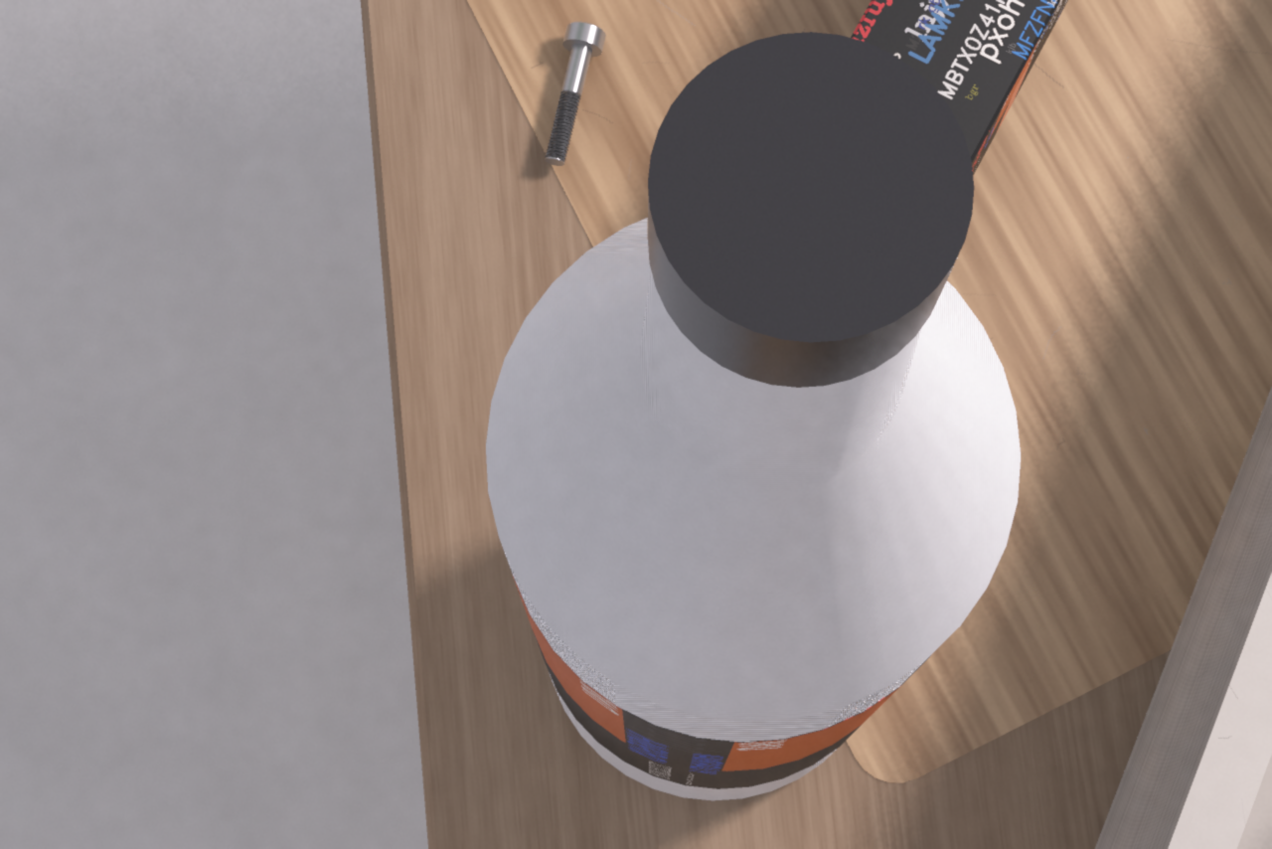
From where the picture was taken, the bolt at column 580, row 51 is about 0.52 m away.
From where the picture was taken, the bottle at column 759, row 426 is about 0.24 m away.
From where the picture was taken, the point at column 73, row 123 is about 1.44 m away.
From where the picture was taken, the point at column 976, row 25 is about 0.48 m away.
From where the picture was taken, the point at column 521, row 484 is about 0.30 m away.
From where the picture was taken, the point at column 298, row 217 is about 1.42 m away.
